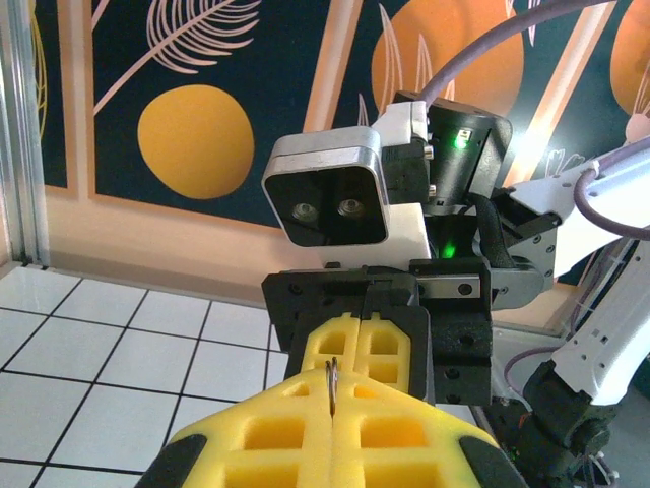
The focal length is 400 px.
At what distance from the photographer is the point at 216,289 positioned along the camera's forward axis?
74.2cm

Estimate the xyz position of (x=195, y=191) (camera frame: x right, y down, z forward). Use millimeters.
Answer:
(-209, -90, 659)

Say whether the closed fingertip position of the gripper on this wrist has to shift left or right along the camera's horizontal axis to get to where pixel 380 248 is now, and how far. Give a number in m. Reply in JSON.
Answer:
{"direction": "right", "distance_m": 0.024}

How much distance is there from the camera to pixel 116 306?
589 millimetres

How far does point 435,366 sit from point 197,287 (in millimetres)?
623

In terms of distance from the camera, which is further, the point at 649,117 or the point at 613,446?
the point at 649,117

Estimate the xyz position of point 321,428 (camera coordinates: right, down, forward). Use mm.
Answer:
(0, 30, 67)

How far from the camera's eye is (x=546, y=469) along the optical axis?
18.66 inches

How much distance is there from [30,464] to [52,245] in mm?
417

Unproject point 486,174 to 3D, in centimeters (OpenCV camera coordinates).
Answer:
(9.8, -4.3, 24.0)

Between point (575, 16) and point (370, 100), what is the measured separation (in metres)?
0.310

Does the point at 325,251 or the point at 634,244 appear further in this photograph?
the point at 634,244

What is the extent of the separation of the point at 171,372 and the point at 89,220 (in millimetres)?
326

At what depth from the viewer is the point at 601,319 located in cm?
42.6

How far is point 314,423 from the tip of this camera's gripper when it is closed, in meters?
0.026

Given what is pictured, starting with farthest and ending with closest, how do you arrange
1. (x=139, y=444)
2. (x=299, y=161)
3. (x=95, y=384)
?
(x=95, y=384)
(x=139, y=444)
(x=299, y=161)

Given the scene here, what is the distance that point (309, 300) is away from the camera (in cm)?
18.3

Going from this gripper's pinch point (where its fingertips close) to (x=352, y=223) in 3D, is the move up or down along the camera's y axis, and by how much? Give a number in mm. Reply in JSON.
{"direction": "up", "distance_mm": 43}

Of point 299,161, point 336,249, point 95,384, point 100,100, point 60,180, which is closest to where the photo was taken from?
point 299,161

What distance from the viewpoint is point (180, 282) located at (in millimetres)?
731

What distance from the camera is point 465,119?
0.210 m

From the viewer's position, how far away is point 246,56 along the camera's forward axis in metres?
0.570

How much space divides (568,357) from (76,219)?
29.21 inches

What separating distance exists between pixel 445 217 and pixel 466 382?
12.0 centimetres

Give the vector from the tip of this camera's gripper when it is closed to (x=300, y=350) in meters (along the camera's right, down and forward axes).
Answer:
(-0.010, 0.005, 0.058)

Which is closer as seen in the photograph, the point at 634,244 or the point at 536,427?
the point at 536,427

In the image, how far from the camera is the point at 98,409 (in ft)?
1.447
